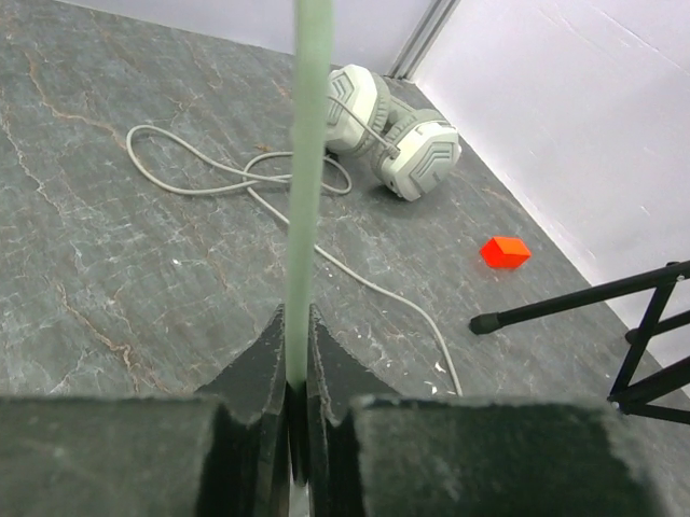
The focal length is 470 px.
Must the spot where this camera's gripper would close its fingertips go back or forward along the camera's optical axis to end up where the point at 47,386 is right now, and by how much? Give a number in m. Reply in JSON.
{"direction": "forward", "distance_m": 0.085}

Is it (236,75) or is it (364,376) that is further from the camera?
(236,75)

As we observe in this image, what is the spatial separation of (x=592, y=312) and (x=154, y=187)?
0.521m

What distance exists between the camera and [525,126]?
2.399 feet

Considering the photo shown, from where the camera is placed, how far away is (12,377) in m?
0.228

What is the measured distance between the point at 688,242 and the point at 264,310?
532 mm

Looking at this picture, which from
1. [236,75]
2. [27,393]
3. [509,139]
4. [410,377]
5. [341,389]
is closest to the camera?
[341,389]

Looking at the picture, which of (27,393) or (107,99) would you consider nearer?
(27,393)

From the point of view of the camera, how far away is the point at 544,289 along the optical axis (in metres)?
0.575

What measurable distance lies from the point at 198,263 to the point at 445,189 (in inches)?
15.09

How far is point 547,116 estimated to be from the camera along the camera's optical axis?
70.5 cm

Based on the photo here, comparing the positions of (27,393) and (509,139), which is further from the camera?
(509,139)

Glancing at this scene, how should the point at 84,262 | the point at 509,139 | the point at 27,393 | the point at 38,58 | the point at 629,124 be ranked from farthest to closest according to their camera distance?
the point at 509,139 > the point at 629,124 > the point at 38,58 > the point at 84,262 > the point at 27,393

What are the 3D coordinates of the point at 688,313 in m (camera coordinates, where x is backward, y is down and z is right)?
(-0.513, 0.058, 0.354)

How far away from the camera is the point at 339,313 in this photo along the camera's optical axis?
378 millimetres

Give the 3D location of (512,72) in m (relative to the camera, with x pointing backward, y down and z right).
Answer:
(-0.742, -0.287, 0.256)

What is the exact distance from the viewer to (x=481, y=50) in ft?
2.566

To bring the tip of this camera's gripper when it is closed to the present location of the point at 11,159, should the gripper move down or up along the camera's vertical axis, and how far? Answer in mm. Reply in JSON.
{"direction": "up", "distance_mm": 89}

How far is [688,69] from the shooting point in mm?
585

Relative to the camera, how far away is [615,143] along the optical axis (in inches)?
25.32

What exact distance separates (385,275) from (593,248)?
378mm

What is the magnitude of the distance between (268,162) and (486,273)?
0.268 meters

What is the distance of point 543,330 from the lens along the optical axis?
1.682 feet

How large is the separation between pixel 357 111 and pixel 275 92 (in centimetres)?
16.8

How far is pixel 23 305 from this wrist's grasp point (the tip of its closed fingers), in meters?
0.202

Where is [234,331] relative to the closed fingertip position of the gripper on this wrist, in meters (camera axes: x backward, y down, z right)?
(-0.168, 0.033, -0.061)

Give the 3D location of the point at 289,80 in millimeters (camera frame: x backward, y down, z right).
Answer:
(-616, -238, -75)
